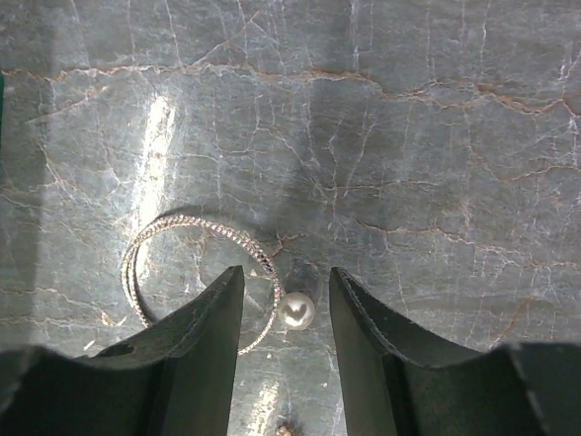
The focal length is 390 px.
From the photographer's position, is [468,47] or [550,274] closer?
[468,47]

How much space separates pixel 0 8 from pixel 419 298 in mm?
192

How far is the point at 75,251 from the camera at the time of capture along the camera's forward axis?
0.163 m

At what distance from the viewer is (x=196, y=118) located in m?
0.144

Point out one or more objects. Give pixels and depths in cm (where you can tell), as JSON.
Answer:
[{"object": "pearl bead", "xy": [296, 309], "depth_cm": 16.8}, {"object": "bangle", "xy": [189, 221]}]

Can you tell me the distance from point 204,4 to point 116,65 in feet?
0.126

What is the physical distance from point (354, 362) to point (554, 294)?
0.394 ft

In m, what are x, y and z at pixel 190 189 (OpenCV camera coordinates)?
(-0.040, -0.011, 0.153)

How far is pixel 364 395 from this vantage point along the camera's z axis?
0.081 meters

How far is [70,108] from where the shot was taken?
0.144 m

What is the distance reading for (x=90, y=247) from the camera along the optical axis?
0.532 ft

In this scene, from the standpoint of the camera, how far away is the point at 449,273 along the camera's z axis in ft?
0.529

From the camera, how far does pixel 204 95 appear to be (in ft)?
0.462

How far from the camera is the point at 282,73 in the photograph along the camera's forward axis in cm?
13.8

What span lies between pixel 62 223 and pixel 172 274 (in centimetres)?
4.9

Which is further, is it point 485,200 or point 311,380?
point 311,380

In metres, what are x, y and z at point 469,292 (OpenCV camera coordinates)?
(0.077, 0.032, 0.164)

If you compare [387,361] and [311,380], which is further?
[311,380]
